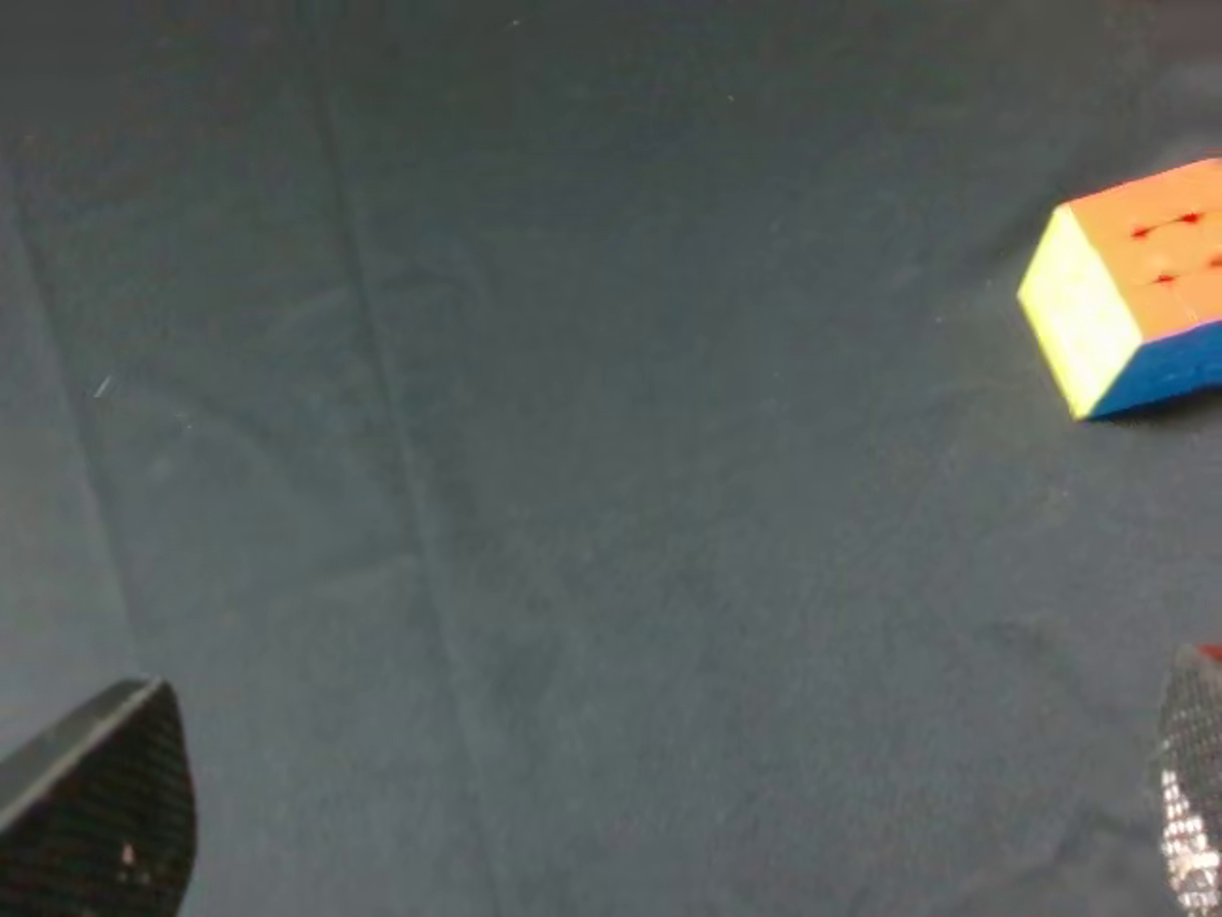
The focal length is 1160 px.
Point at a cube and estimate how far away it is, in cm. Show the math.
Pixel: (1121, 285)
Opposite edges: (1108, 190), (1168, 395)
Apparent size = sqrt((1168 - 1108)^2 + (395 - 190)^2) = 214 px
True size ≈ 7.4 cm
Depth = focal length * true size / apparent size = 1160 * 7.4 / 214 = 40.1 cm
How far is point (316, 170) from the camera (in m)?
0.482
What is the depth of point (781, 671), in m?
0.380
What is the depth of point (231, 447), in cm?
43.1
